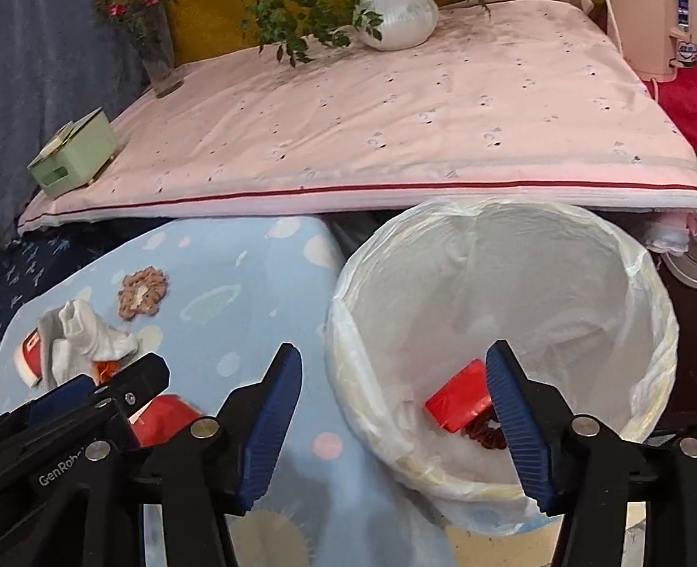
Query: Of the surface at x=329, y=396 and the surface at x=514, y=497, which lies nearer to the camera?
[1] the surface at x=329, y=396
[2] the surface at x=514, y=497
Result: [2] the surface at x=514, y=497
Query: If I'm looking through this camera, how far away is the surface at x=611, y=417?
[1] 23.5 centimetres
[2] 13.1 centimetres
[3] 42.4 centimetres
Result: [1] 23.5 centimetres
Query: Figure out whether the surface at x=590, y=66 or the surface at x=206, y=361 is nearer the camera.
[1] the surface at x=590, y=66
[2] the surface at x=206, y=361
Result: [2] the surface at x=206, y=361
